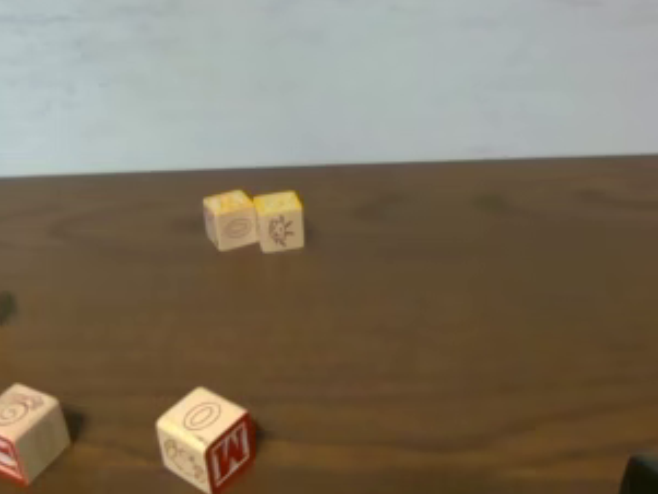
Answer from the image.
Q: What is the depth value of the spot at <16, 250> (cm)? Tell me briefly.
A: Roughly 50.6 cm.
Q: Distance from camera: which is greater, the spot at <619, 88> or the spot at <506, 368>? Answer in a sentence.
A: The farther one is the spot at <619, 88>.
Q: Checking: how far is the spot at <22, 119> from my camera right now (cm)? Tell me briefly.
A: About 59.1 cm.
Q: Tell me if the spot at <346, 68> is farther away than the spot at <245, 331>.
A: yes
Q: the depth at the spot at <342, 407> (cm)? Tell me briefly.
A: Roughly 35.5 cm from the viewpoint.
